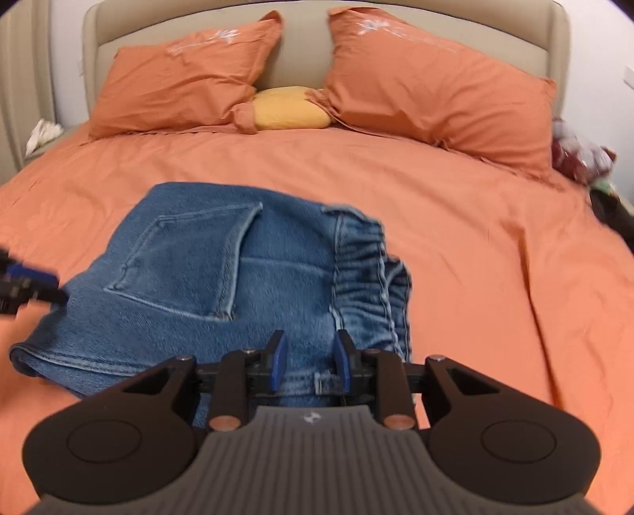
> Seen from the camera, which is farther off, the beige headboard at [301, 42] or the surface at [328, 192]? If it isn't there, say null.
The beige headboard at [301, 42].
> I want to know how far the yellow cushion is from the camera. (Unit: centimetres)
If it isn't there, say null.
64.3 cm.
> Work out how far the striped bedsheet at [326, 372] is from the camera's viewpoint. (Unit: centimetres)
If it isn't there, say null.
null
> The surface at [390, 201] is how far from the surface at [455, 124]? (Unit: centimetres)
35.1 cm.
